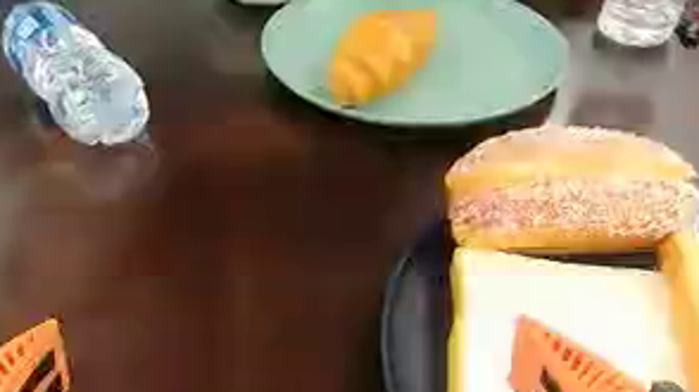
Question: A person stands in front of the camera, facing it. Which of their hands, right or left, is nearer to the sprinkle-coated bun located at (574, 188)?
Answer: left

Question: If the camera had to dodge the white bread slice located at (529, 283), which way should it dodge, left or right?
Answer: left

